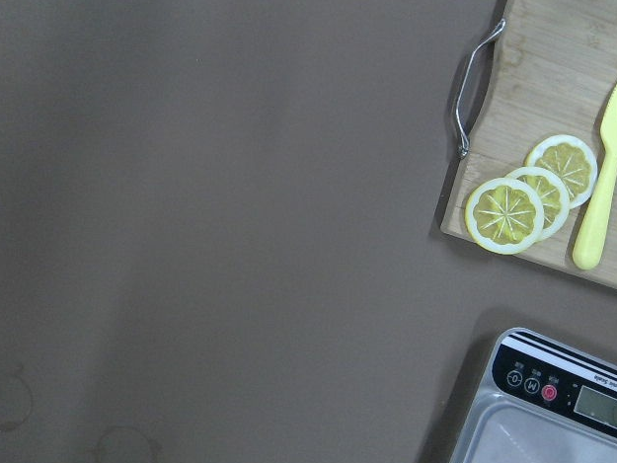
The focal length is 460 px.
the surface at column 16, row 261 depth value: 35.0 cm
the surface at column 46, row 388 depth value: 34.8 cm
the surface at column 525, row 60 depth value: 36.4 cm
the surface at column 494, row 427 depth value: 33.1 cm
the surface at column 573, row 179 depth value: 35.9 cm
